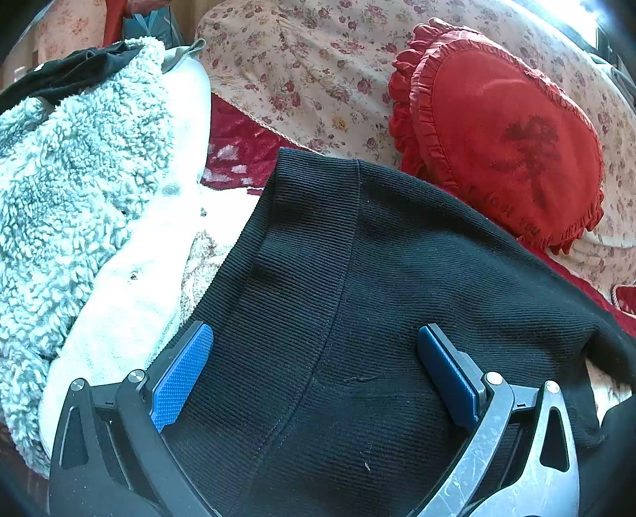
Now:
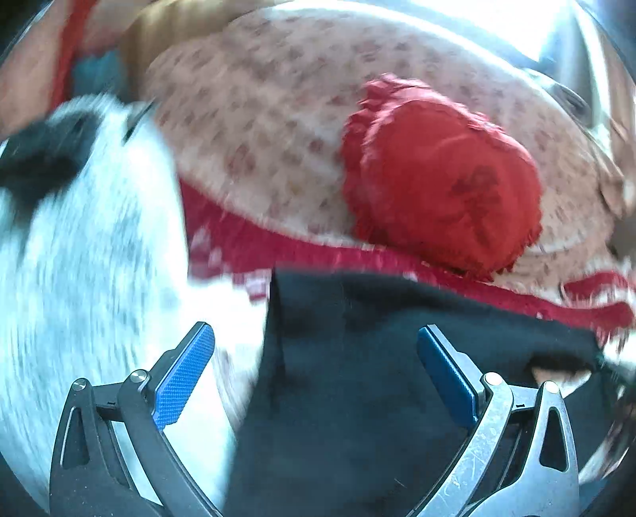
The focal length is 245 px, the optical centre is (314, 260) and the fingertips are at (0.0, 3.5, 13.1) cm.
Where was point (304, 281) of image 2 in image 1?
[312, 158]
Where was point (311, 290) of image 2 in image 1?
[319, 169]
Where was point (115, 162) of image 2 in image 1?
[148, 74]
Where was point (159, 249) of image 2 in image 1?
[176, 145]
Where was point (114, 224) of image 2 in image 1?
[137, 119]
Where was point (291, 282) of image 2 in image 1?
[295, 156]
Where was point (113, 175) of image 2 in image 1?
[145, 84]
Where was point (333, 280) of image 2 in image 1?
[350, 166]
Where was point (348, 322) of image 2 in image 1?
[363, 221]
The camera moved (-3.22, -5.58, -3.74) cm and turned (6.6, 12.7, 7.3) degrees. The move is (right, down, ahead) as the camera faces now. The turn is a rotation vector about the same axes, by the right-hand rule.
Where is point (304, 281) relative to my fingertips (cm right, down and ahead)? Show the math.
In image 1: (312, 158)
Lens distortion: small
With the camera's turn undone = (312, 158) rotated by (-6.6, -12.7, -7.3) degrees = (247, 192)
Disparity in y = 192 - 281 = -89 px
Pixels from centre = 192 - 260 = -68 px
Depth = (focal length × move down - pixels from centre × move ahead) / disparity = (245 × (-5.58) - (-68) × (-3.74)) / (-89) = (-1367.1 - 254.32) / (-89) = -1621.42 / (-89) = 18.2 cm
Right of the camera = (x - centre x) × depth / focal length = (304 - 314) × 18.2 / 245 = -0.7 cm
Down from the camera = (y - centre y) × depth / focal length = (281 - 260) × 18.2 / 245 = 1.6 cm
Offset = (right, down, depth) - fingertips = (-0.7, 1.6, 18.2) - (0.0, 3.5, 13.1) = (-0.7, -1.9, 5.1) cm
Between the fingers? no
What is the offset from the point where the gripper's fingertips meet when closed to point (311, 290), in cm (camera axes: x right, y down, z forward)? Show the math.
In image 1: (319, 169)
Lens distortion: small
With the camera's turn undone = (319, 169) rotated by (-6.6, -12.7, -7.3) degrees = (255, 202)
Disparity in y = 202 - 290 = -88 px
Pixels from centre = 202 - 260 = -58 px
Depth = (focal length × move down - pixels from centre × move ahead) / disparity = (245 × (-5.58) - (-58) × (-3.74)) / (-88) = (-1367.1 - 216.92) / (-88) = -1584.02 / (-88) = 18.0 cm
Right of the camera = (x - centre x) × depth / focal length = (311 - 314) × 18.0 / 245 = -0.2 cm
Down from the camera = (y - centre y) × depth / focal length = (290 - 260) × 18.0 / 245 = 2.2 cm
Offset = (right, down, depth) - fingertips = (-0.2, 2.2, 18.0) - (0.0, 3.5, 13.1) = (-0.2, -1.3, 4.9) cm
Between the fingers? no
